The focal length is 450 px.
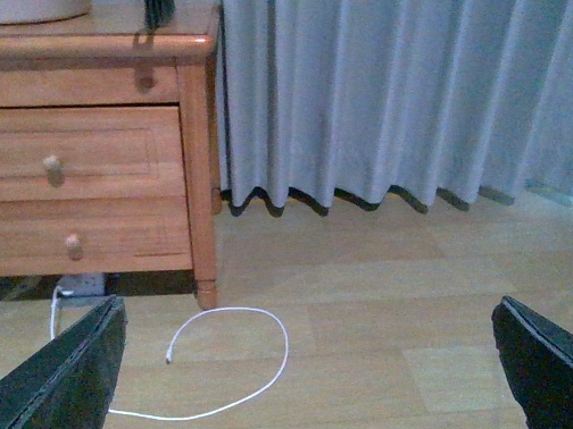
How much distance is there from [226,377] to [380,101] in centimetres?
58.6

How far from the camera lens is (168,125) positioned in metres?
0.664

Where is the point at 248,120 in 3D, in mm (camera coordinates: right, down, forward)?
(-79, -195, 938)

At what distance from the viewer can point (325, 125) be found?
914mm

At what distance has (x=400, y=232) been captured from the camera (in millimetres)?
1093

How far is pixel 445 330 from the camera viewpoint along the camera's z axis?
0.873 m

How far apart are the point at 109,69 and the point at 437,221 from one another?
32.19 inches

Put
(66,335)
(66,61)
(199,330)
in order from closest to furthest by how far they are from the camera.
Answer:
(66,335) → (66,61) → (199,330)

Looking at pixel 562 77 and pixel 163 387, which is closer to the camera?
pixel 163 387

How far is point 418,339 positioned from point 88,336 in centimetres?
84.3

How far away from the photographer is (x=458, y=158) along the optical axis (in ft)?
3.180

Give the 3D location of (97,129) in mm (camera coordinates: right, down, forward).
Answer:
(-277, -124, 650)

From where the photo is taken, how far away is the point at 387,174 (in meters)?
0.923

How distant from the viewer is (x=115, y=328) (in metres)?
0.095

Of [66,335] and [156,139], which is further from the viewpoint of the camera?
[156,139]

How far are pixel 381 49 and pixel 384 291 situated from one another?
0.489 m

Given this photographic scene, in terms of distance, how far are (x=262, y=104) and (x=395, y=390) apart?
0.596m

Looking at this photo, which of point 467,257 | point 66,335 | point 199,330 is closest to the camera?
point 66,335

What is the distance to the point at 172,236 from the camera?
0.762m

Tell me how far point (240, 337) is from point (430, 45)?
0.672 metres

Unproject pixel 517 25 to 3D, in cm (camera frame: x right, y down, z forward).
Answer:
(45.2, -37.0, 89.1)

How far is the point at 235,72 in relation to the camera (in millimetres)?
899
